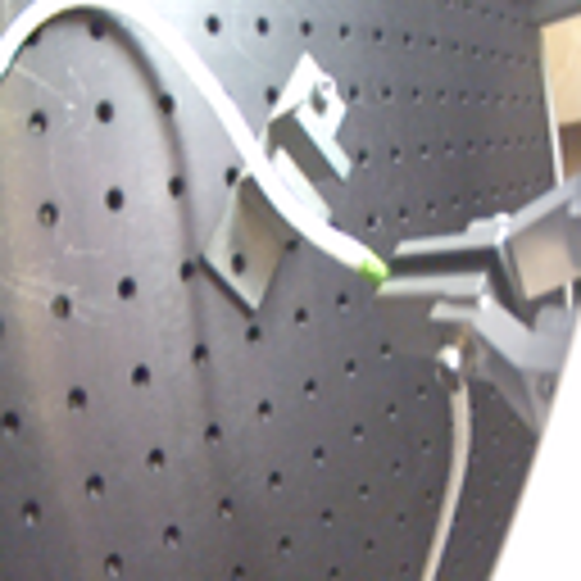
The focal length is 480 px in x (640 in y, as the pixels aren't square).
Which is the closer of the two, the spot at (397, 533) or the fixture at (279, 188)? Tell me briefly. The fixture at (279, 188) is closest.
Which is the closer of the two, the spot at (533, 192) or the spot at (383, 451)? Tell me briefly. The spot at (383, 451) is closest.
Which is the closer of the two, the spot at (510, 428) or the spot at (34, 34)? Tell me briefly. The spot at (34, 34) is closest.
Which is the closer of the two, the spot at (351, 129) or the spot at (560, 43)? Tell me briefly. The spot at (351, 129) is closest.
